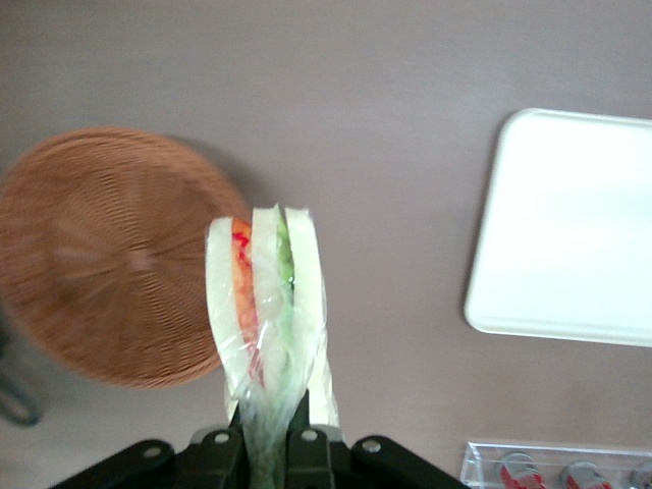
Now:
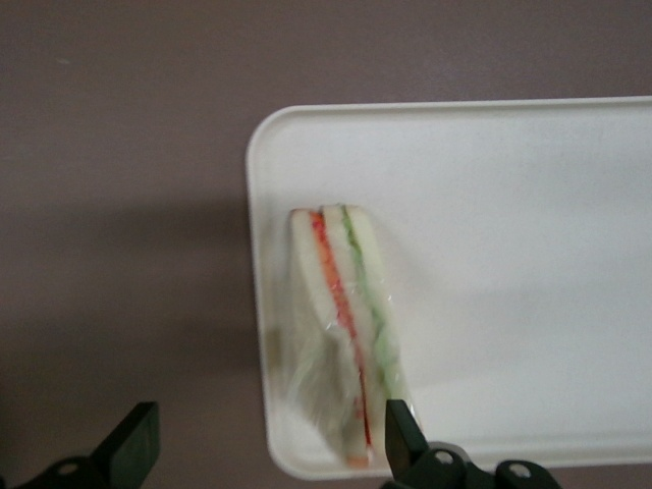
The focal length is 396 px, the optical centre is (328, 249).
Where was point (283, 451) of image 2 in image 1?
[470, 316]
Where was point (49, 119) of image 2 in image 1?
[388, 95]
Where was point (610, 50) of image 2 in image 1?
out of view
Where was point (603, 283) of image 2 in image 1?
out of view
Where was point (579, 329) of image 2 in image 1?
out of view
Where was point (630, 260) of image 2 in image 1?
out of view
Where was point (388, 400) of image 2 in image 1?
on the gripper
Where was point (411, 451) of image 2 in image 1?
on the gripper
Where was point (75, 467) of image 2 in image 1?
on the gripper
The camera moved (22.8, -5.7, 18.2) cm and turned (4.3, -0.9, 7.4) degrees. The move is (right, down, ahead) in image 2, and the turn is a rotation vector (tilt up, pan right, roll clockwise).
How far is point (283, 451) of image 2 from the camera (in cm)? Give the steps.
Match in image 1: (470, 316)
Lens distortion: small
With the camera's turn undone = (470, 316) rotated by (-4.3, 0.9, -7.4) degrees = (489, 328)
Disparity in x = 489 - 283 = 206 px
Pixels from centre = 489 - 328 = 161 px
Depth = (focal length * move right - pixels from centre * move ahead) / disparity = (396 * 22.8 - 161 * 18.2) / 206 = (9028.8 - 2930.2) / 206 = 6098.6 / 206 = 29.6 cm
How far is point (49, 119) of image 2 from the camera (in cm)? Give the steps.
Match in image 1: (388, 95)
Lens distortion: small
With the camera's turn undone = (388, 95) rotated by (-4.3, 0.9, -7.4) degrees = (375, 121)
Disparity in x = 375 - 49 = 326 px
Pixels from centre = 375 - 328 = 47 px
Depth = (focal length * move right - pixels from centre * move ahead) / disparity = (396 * 22.8 - 47 * 18.2) / 326 = (9028.8 - 855.4) / 326 = 8173.4 / 326 = 25.1 cm
